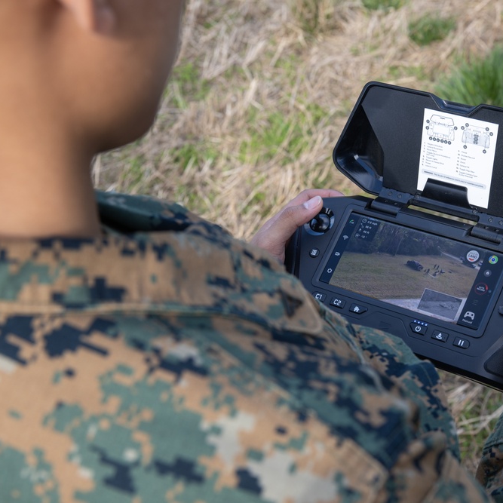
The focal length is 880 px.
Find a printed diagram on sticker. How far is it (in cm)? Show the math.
Position in the image: (458, 153)
Edges: (426, 108), (488, 203)
Span in the image = sqrt((488 - 426)**2 + (203 - 108)**2) = 113 px
Real span ~ 10.4 cm
Depth = focal length * real span / span in the image = 880 * 10.4 / 113 = 81.0 cm
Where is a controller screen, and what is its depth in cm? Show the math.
Position in the image: (414, 270)
Edges: (332, 250), (495, 289)
Span in the image = sqrt((495 - 332)**2 + (289 - 250)**2) = 168 px
Real span ~ 15.2 cm
Depth = focal length * real span / span in the image = 880 * 15.2 / 168 = 79.6 cm
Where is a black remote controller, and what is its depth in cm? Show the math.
Position in the image: (437, 227)
Edges: (432, 360), (443, 100)
Span in the image = sqrt((443 - 432)**2 + (360 - 100)**2) = 260 px
Real span ~ 23.8 cm
Depth = focal length * real span / span in the image = 880 * 23.8 / 260 = 80.6 cm
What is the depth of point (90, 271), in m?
0.50
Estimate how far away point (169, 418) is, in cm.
49.6
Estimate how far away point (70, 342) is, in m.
0.50
